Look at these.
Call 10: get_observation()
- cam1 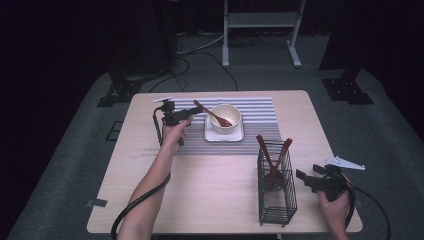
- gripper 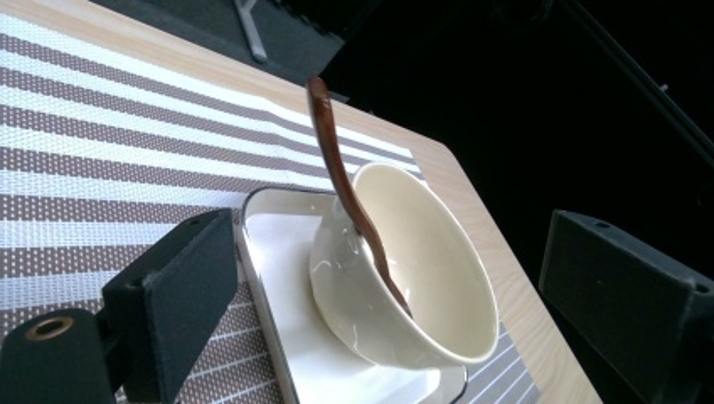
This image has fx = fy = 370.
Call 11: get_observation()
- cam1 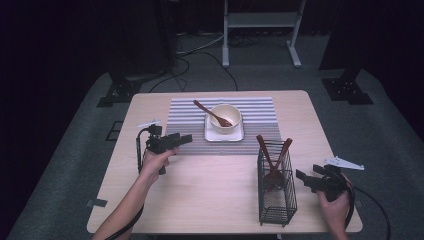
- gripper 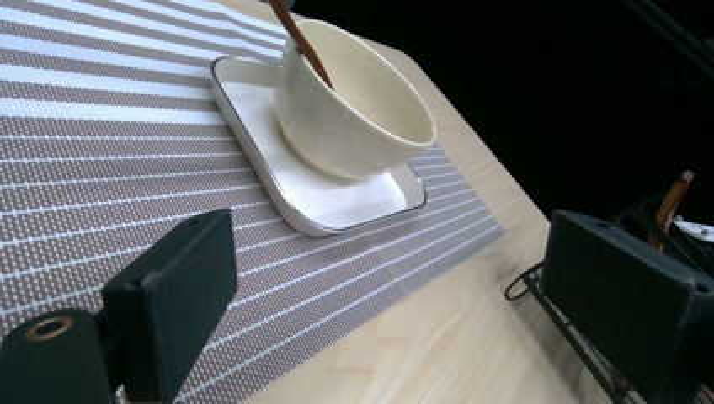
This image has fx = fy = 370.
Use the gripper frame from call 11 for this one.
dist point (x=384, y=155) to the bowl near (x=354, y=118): 3.5 cm.
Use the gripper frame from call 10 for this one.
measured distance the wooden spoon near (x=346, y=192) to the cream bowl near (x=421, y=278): 14.3 cm.
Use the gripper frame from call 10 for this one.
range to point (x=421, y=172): 45.9 cm.
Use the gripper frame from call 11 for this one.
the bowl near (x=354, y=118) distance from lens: 20.6 cm.
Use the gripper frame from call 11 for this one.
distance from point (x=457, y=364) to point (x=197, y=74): 26.2 cm.
